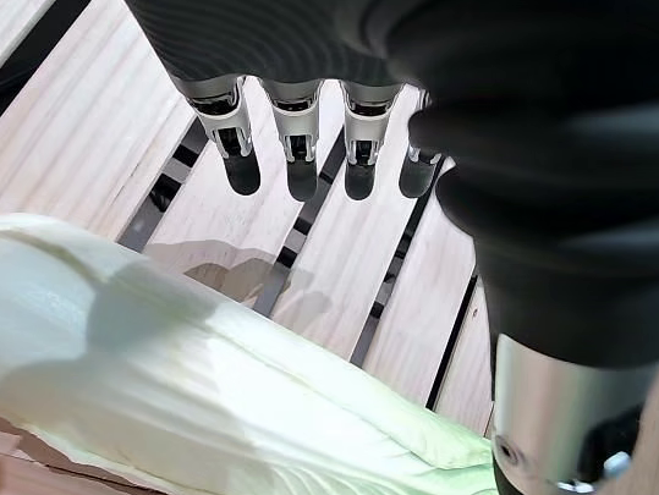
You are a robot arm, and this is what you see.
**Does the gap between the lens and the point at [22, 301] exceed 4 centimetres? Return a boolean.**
true

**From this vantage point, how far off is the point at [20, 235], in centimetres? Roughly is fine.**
about 12 centimetres

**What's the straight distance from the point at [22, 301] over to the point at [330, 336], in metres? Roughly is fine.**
about 0.15 metres

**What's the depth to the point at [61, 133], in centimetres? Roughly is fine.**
about 17 centimetres

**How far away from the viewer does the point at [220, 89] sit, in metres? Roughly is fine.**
about 0.12 metres

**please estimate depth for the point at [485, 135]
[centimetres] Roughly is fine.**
about 5 centimetres

